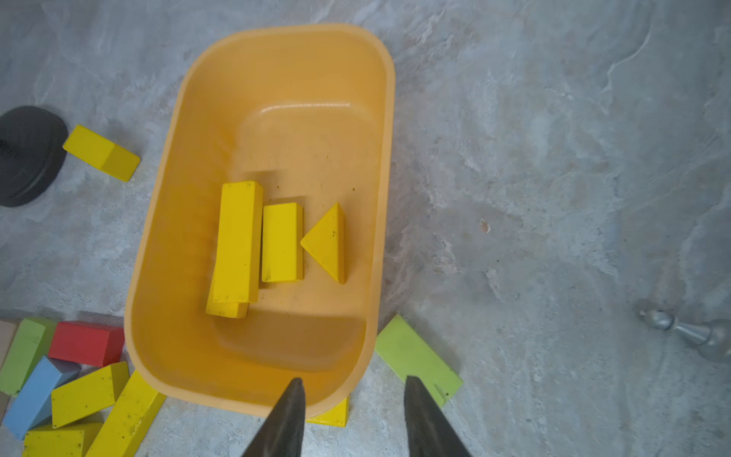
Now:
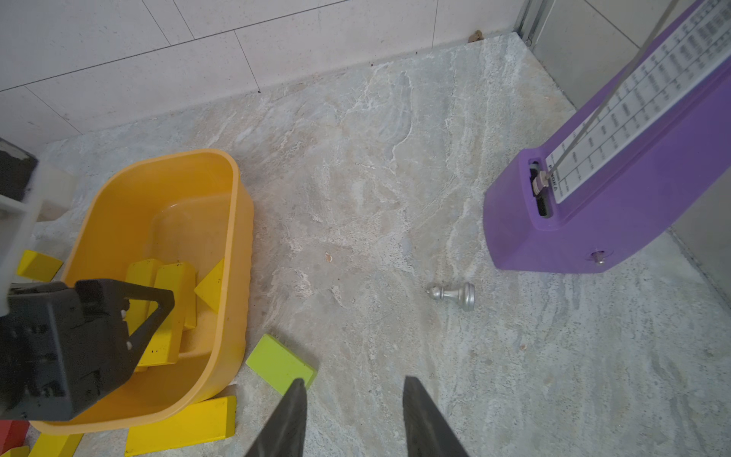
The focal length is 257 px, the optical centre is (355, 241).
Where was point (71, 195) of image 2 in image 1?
[142, 71]
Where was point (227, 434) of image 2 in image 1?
[345, 420]
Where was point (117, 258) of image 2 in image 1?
[210, 171]
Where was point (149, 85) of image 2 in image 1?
out of view
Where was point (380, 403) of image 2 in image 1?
[543, 438]
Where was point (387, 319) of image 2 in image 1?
[565, 333]
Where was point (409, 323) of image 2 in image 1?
[600, 348]
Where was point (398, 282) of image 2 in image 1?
[590, 286]
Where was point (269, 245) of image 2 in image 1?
[399, 190]
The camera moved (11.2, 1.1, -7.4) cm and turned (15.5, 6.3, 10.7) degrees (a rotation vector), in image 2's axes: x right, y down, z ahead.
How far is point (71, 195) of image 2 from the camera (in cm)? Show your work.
Same point in image 1: (142, 71)
Lens distortion: small, but non-square pixels can throw off triangulation
Estimated depth ≈ 38.3 cm
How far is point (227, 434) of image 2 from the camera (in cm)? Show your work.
Same point in image 1: (345, 420)
Lens distortion: small, but non-square pixels can throw off triangulation
Estimated depth ≈ 21.9 cm
